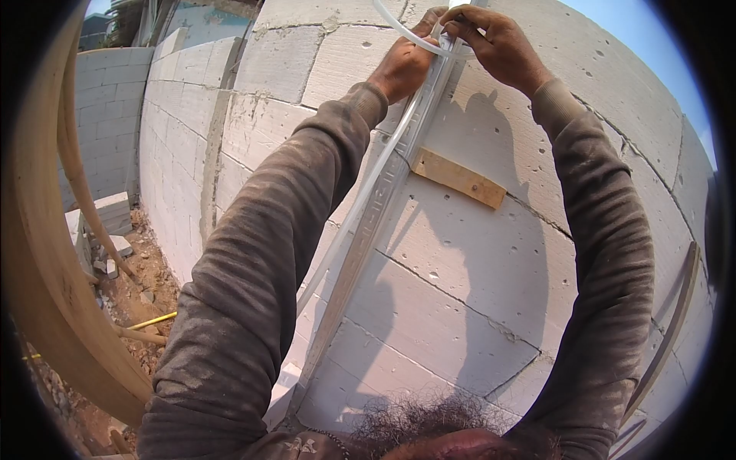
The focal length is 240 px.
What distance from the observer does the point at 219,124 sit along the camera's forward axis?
62.5 centimetres

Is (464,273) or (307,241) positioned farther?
(464,273)

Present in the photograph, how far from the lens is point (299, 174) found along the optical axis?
22.0 centimetres

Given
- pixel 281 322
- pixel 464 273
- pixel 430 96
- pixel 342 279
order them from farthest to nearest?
pixel 342 279 → pixel 464 273 → pixel 430 96 → pixel 281 322

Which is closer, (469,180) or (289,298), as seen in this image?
(289,298)

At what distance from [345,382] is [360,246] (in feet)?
1.682

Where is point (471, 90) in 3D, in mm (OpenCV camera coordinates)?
(167, -217, 290)

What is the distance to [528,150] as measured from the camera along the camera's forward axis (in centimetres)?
27.2

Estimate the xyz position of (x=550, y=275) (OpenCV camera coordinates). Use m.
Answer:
(0.310, 0.074, 0.296)

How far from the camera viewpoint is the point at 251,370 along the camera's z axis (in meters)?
0.152

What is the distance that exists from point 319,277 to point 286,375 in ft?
2.290

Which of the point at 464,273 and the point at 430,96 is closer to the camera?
the point at 430,96

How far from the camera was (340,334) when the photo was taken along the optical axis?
56.9 centimetres

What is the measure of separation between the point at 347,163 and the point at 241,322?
19.4 cm

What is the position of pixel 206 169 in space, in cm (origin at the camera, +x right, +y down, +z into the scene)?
(-58.3, -22.9, 72.0)

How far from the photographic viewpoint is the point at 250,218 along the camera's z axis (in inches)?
7.68

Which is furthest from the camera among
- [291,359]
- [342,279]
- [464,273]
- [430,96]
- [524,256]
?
[291,359]

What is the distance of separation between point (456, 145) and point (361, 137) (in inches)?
6.59

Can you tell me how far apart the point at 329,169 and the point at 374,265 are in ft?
0.863

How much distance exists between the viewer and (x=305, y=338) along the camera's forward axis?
654mm

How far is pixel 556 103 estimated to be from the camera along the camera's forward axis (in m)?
0.154

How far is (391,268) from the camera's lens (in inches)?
17.49

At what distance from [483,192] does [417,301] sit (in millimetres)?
239
